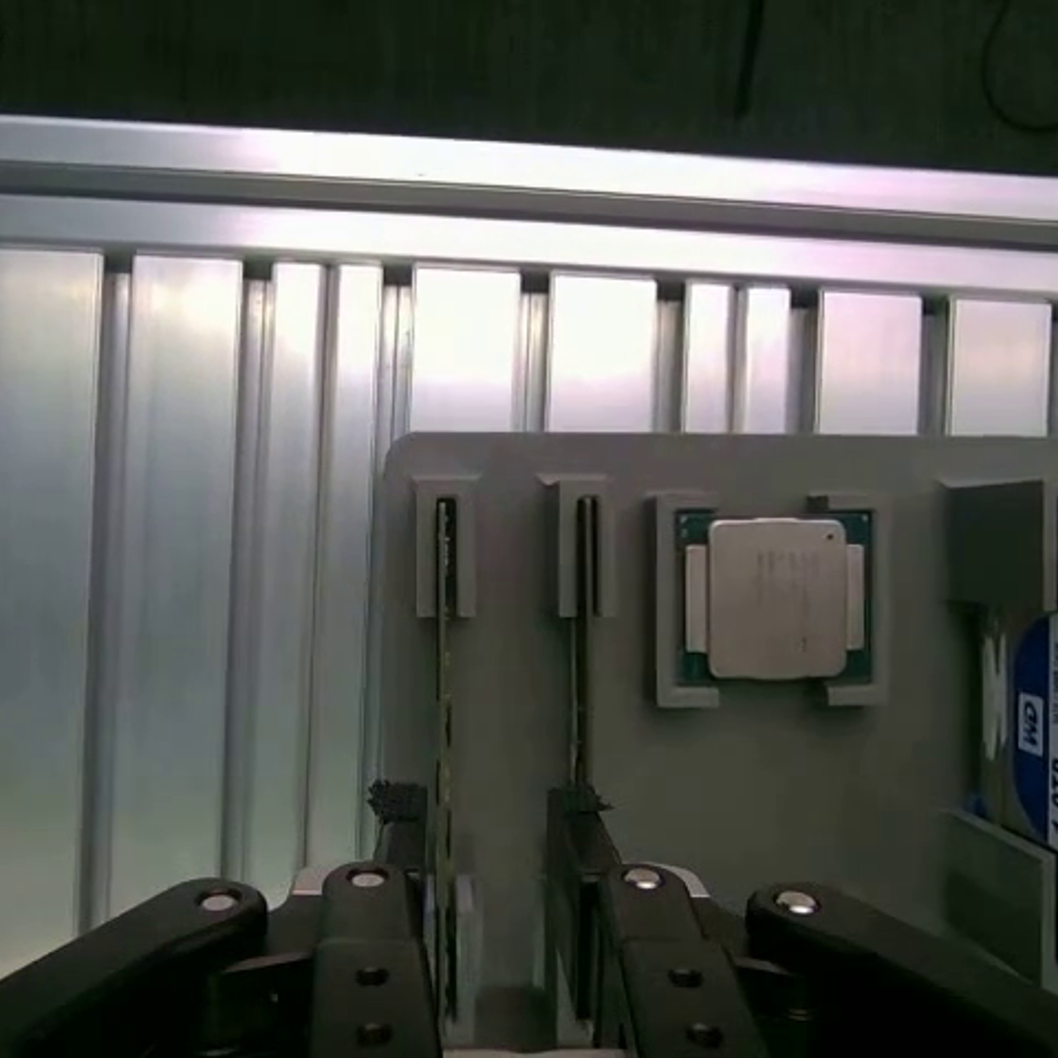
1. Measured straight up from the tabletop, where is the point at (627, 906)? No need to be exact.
Around 15 cm.
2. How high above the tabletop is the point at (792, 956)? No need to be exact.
Around 15 cm.
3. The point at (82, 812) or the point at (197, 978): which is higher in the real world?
The point at (197, 978).
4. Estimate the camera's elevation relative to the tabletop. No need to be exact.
Around 25 cm.
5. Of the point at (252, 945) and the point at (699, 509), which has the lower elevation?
The point at (699, 509).
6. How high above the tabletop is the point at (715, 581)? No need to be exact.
Around 2 cm.
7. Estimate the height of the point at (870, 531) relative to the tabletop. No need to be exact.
Around 2 cm.
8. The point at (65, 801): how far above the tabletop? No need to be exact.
Around 0 cm.
